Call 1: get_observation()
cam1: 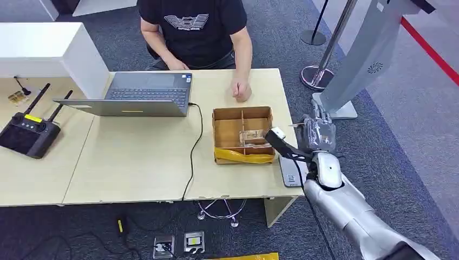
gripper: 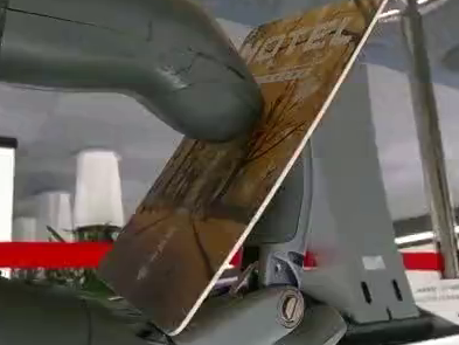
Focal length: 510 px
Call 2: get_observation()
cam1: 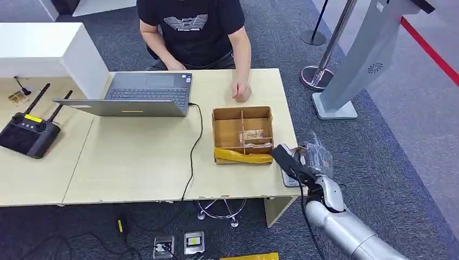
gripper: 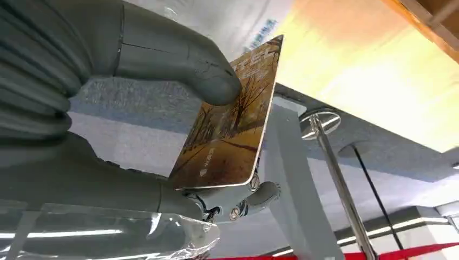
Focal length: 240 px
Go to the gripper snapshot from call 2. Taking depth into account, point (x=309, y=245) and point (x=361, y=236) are 0.46 metres apart.
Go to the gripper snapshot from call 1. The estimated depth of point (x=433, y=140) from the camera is 1.43 metres.
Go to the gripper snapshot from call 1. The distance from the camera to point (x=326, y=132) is 1.18 metres.
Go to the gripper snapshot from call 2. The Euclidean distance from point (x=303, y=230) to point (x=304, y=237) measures 0.03 metres.
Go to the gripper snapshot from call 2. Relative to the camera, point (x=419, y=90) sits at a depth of 0.28 metres.
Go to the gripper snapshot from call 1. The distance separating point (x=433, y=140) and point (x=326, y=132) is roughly 0.43 metres.
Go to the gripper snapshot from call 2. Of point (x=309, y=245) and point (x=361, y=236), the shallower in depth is point (x=309, y=245).
